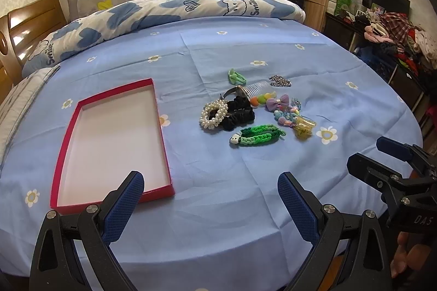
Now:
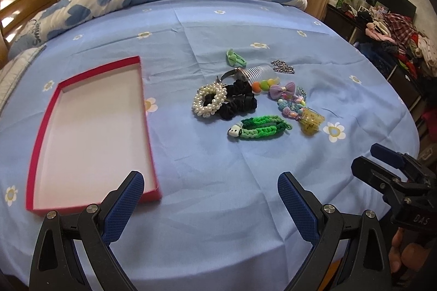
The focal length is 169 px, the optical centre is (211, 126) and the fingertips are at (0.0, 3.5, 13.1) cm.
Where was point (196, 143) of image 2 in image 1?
[203, 150]
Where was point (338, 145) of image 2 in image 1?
[330, 146]
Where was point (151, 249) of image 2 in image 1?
[165, 236]
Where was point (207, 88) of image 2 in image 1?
[211, 105]
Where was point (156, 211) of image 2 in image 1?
[169, 205]
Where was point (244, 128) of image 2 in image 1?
[243, 136]
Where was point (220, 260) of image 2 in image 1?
[224, 244]
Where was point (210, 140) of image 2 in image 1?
[215, 148]
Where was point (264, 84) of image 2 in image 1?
[261, 98]
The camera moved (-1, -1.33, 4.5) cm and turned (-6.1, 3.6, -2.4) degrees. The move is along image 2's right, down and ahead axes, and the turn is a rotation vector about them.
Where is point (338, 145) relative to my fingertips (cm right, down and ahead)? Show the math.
In image 1: (330, 146)
Lens distortion: too large to triangulate
Depth by eye ≈ 21.6 cm
Right of the camera ≈ 20.6 cm
Down from the camera ≈ 3.1 cm
Offset = (right, down, depth) - fingertips = (20.6, 3.1, 21.6) - (0.0, 3.5, 13.1) = (20.6, -0.4, 8.5) cm
Would the fingertips close on that exact spot? no
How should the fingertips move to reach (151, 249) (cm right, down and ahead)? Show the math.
In image 1: (165, 236)
Lens distortion: too large to triangulate
Depth by eye ≈ 13.1 cm
Right of the camera ≈ -6.0 cm
Down from the camera ≈ 12.5 cm
Offset = (right, down, depth) - fingertips = (-6.0, 12.5, 13.1) - (0.0, 3.5, 13.1) = (-6.0, 9.0, 0.0) cm
Would the fingertips close on that exact spot? no
